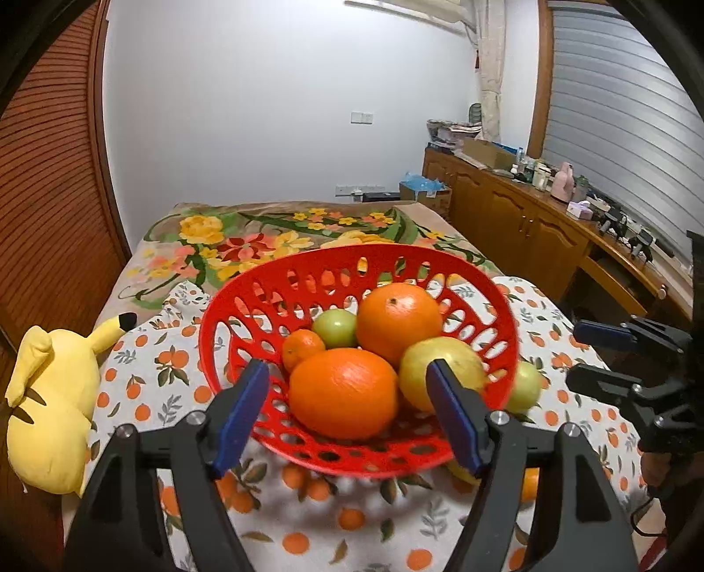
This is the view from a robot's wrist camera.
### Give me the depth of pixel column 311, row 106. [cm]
158 centimeters.

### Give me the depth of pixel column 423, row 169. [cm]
211 centimeters.

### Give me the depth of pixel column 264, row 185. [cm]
187 centimeters.

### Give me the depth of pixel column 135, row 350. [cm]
26 centimeters.

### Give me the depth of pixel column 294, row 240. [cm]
104 centimeters.

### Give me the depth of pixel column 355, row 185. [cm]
210 centimeters.

